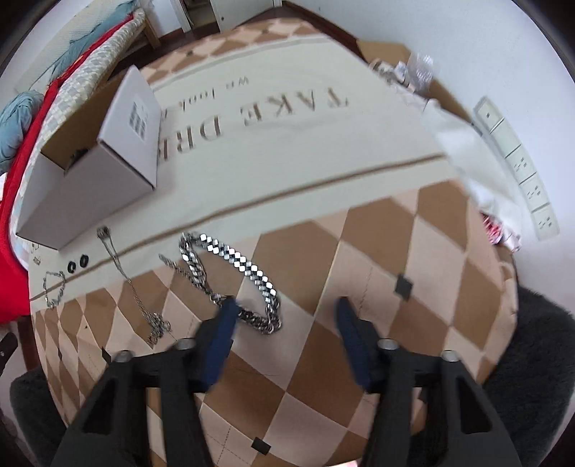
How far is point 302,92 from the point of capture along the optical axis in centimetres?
17.4

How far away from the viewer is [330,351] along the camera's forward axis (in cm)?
12.3

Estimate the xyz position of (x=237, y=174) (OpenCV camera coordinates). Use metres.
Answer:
(-0.036, -0.052, 0.157)

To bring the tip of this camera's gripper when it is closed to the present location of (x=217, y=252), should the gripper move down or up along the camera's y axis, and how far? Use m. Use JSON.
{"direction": "up", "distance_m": 0.031}

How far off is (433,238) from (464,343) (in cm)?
8.6

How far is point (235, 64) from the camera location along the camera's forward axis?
0.200 metres

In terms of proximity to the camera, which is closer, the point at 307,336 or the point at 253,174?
the point at 307,336

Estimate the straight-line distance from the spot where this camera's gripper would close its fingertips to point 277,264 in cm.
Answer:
2.6

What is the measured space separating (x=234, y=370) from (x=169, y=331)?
2.12 inches

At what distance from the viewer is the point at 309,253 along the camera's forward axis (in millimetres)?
139

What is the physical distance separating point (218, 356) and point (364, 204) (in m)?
0.127

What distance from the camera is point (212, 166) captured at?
161mm

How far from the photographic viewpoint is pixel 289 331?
0.128 meters

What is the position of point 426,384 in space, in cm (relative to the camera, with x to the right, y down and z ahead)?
(5.5, 5.5, 6.1)

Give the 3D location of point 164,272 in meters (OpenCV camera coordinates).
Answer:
(-0.089, 0.020, 0.143)

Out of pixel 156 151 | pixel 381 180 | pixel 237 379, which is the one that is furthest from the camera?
pixel 156 151

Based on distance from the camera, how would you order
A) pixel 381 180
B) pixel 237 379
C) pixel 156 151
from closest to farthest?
pixel 237 379 → pixel 381 180 → pixel 156 151

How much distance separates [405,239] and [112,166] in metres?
0.212

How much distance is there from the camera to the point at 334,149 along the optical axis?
155 millimetres

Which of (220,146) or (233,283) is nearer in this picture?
(233,283)

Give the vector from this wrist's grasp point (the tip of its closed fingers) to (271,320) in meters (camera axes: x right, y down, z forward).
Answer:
(-0.010, 0.010, 0.001)

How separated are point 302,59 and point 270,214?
0.203 m

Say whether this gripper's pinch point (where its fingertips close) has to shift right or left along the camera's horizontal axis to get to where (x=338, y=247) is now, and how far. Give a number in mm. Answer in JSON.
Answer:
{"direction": "right", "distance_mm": 32}

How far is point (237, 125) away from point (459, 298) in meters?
0.225

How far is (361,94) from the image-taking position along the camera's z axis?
170 millimetres

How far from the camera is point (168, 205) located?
0.156m
